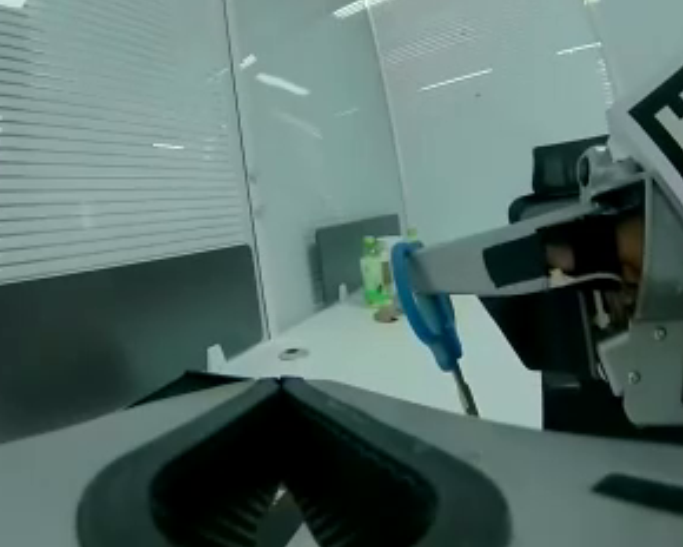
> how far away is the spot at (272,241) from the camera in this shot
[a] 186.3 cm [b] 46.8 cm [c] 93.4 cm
c
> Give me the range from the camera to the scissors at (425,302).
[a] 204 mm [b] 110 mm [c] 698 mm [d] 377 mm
a
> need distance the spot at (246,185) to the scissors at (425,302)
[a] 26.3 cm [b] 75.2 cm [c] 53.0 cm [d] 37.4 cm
b
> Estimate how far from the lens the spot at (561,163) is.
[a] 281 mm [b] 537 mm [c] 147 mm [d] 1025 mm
d
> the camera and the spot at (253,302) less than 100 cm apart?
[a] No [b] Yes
b
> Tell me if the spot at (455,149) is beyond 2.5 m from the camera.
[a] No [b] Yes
a
